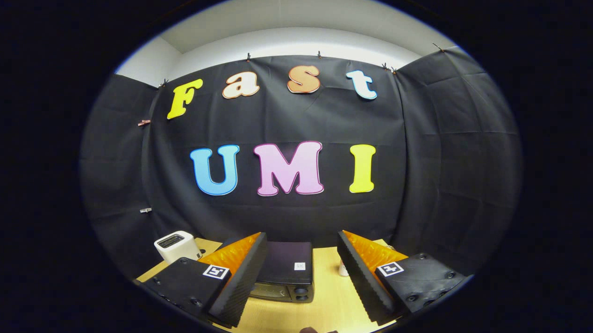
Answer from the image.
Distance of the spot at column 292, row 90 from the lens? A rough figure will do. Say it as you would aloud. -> Seventy-eight centimetres
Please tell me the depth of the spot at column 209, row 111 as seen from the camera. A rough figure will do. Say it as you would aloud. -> Seventy-six centimetres
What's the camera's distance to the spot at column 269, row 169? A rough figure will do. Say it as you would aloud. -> Seventy-nine centimetres
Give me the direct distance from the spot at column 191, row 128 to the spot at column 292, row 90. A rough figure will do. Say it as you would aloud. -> Sixty-six centimetres
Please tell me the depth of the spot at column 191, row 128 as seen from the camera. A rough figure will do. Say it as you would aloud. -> Seventy-seven centimetres
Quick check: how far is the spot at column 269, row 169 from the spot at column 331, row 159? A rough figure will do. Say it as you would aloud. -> Thirty-three centimetres
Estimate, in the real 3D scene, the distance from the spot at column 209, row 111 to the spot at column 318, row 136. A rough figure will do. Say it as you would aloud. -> Sixty-seven centimetres
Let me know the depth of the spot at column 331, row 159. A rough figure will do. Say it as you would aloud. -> Eighty centimetres
